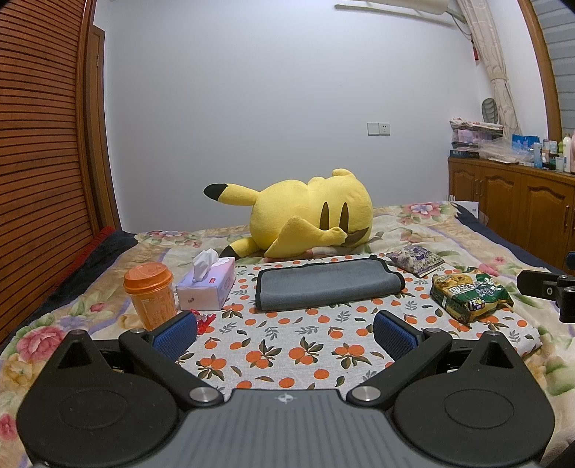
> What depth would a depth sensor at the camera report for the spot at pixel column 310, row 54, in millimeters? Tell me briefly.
Maybe 1624mm.
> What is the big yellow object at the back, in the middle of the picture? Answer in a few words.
a yellow plush toy
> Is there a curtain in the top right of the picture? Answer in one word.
yes
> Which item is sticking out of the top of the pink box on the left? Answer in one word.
tissue
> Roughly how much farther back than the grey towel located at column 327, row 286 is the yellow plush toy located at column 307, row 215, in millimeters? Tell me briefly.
It's 251mm deeper.
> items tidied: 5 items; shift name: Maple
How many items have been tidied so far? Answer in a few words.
5 items
